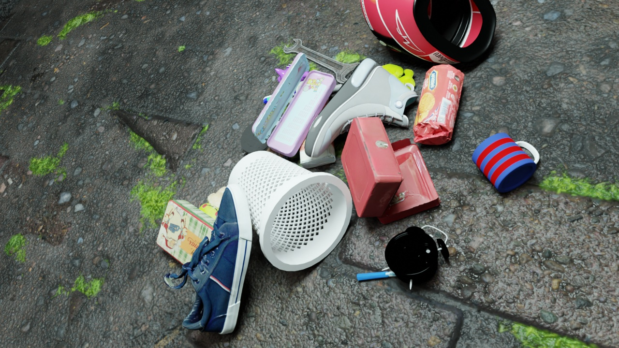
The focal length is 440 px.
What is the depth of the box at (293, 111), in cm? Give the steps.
Endpoints: (306, 56), (257, 139)
Actual span ≈ 21.2 cm
Span in the image = √((306 − 257)² + (139 − 56)²) = 96 px
Depth = focal length × actual span ÷ span in the image = 440 × 21.2 ÷ 96 = 97.2 cm
